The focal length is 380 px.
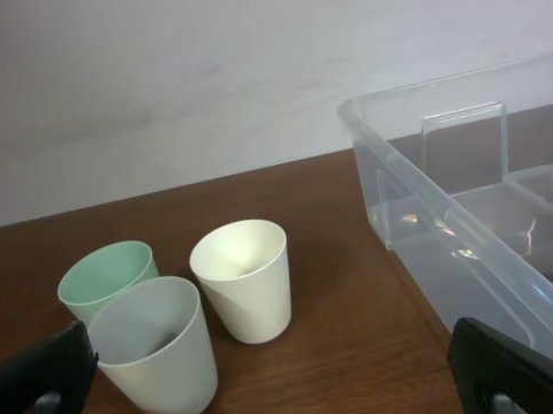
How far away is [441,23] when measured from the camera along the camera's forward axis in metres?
0.555

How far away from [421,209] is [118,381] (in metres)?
0.227

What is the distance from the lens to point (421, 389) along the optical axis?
254 mm

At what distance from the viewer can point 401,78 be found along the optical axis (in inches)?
23.16

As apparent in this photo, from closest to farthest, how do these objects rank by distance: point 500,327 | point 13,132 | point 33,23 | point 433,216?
point 500,327 < point 433,216 < point 33,23 < point 13,132

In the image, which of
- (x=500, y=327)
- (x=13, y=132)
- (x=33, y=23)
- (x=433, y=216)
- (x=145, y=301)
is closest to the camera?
(x=500, y=327)

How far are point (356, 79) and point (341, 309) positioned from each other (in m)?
0.389

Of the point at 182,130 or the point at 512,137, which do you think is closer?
the point at 512,137

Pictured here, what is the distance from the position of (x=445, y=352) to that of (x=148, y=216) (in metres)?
0.437

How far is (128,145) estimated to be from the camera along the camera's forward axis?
59.4 centimetres

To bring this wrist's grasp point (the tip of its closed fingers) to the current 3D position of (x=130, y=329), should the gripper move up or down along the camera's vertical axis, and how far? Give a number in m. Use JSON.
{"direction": "down", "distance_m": 0.056}

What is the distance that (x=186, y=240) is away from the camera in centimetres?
48.1

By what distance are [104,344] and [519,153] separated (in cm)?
45.9

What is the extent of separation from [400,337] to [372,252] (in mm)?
110

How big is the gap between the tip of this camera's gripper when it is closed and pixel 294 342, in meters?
0.229

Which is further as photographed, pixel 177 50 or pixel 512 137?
pixel 177 50

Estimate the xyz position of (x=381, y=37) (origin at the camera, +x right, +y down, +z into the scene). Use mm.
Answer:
(157, -254, 557)

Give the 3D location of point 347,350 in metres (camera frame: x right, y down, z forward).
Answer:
(0.055, 0.112, 0.292)

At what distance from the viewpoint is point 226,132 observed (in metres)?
0.599

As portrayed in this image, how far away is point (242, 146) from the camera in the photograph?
2.012 feet

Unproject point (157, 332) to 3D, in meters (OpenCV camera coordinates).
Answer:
(-0.093, 0.098, 0.289)

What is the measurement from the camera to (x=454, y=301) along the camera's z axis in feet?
0.892

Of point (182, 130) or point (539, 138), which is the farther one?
point (182, 130)

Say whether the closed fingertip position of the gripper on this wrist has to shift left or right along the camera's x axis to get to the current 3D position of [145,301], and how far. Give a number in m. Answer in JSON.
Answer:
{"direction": "left", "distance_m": 0.096}

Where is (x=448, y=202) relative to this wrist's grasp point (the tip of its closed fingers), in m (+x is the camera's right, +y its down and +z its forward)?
(0.098, -0.036, 0.116)

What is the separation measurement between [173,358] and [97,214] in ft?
1.465

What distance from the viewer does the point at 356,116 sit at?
0.333 metres
